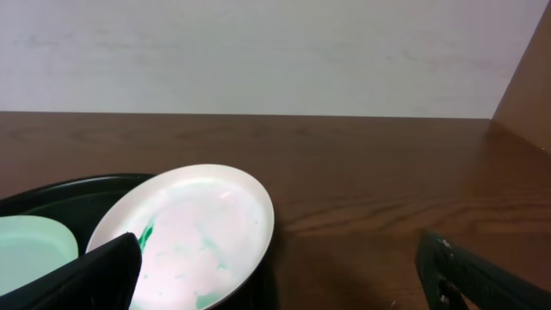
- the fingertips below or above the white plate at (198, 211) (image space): Below.
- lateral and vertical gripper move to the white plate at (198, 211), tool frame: 8.4 centimetres to the left / 11.5 centimetres down.
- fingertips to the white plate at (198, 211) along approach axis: 18.2 centimetres.
